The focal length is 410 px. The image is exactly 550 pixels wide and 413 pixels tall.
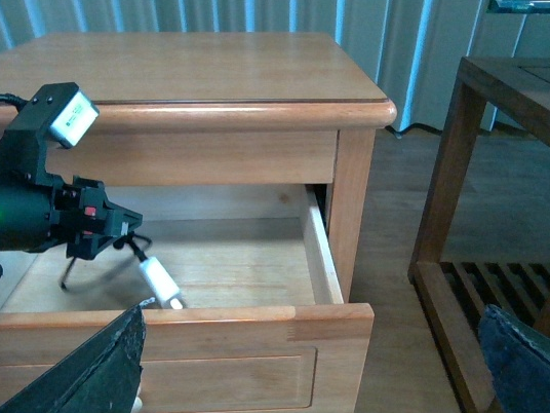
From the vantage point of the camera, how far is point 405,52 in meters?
1.505

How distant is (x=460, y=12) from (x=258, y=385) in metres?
1.498

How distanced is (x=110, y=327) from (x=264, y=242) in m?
0.447

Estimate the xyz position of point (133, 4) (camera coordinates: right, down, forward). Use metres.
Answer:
(-0.466, -0.665, 1.363)

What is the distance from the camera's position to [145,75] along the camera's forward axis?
1.501ft

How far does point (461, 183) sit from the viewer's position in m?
0.771

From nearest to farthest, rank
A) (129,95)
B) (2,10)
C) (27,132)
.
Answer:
(27,132) → (129,95) → (2,10)

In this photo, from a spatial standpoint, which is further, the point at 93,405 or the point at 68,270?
the point at 68,270

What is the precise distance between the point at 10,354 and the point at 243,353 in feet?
0.557

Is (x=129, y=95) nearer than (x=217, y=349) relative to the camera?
No

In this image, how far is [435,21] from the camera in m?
1.454

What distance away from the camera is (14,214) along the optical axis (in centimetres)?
25.4

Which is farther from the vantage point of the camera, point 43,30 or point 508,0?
point 43,30

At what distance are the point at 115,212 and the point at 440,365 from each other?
2.130ft

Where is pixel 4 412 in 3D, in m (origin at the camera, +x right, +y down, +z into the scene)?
(-0.043, 0.032, 0.062)

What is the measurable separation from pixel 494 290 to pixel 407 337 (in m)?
0.203

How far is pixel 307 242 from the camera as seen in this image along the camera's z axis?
0.494 meters

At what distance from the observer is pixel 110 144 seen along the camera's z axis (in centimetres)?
39.9

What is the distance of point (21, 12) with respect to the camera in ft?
4.440

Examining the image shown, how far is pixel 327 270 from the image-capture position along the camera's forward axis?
38.1 cm

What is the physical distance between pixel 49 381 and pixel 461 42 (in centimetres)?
167.1

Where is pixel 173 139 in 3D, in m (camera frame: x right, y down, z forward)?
(-0.098, -0.065, 0.400)

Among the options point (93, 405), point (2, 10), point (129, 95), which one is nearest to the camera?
point (93, 405)
